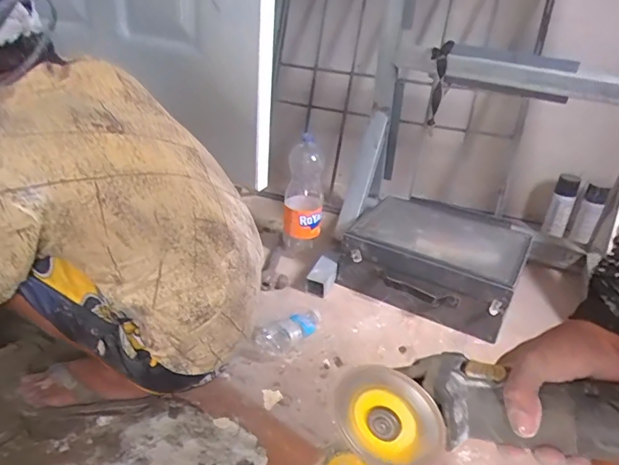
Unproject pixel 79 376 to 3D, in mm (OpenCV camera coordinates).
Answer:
(-395, 248, 830)

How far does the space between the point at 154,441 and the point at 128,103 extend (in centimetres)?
54.0

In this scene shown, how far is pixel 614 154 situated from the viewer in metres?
1.52

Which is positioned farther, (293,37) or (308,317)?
(293,37)

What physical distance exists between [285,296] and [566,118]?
39.57 inches

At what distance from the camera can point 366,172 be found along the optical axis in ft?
4.46

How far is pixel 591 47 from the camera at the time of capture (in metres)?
1.52

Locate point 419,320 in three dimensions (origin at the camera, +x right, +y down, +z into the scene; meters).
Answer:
(0.260, 0.208, 1.139)

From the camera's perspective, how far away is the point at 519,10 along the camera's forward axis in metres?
1.43

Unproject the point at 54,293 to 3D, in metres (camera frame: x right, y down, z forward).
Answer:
(-0.353, 0.084, 0.669)

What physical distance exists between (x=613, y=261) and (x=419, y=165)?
122.1 centimetres

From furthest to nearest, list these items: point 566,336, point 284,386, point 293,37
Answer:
point 293,37
point 284,386
point 566,336

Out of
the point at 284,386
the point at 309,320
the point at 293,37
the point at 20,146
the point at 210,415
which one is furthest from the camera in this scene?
the point at 293,37

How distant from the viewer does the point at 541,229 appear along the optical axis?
5.146 ft

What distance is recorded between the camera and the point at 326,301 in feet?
3.88

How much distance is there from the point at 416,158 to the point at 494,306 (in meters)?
0.66

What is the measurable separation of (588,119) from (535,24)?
0.33 meters

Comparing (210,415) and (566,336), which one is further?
(210,415)

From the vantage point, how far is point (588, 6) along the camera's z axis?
1.44 meters

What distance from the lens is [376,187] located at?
1.47m

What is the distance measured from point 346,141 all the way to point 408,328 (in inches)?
30.84

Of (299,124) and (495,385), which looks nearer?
(495,385)

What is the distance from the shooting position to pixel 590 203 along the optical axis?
1.50 metres
